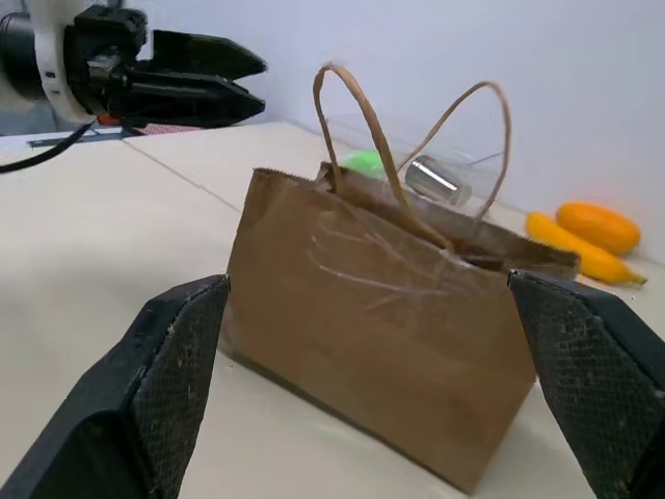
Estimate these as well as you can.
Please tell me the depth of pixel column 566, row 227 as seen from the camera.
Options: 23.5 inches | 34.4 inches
23.5 inches
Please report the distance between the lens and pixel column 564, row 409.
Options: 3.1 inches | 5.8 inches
3.1 inches
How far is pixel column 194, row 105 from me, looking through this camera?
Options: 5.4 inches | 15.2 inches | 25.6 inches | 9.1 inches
9.1 inches
